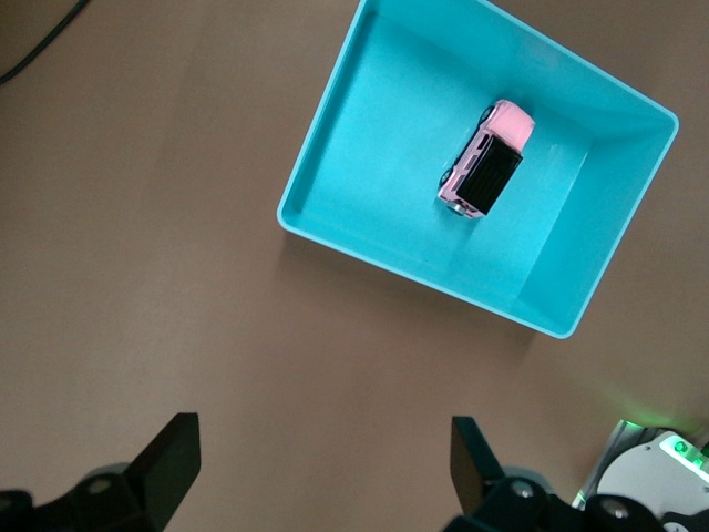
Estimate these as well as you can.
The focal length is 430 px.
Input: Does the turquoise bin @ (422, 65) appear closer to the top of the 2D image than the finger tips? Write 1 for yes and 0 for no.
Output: 1.
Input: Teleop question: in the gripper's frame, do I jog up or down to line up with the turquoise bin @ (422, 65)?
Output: Move the gripper up.
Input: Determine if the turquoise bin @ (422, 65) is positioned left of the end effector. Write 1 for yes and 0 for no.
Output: 0
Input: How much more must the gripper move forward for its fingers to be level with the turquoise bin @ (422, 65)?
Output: 0.320 metres from the fingertips.
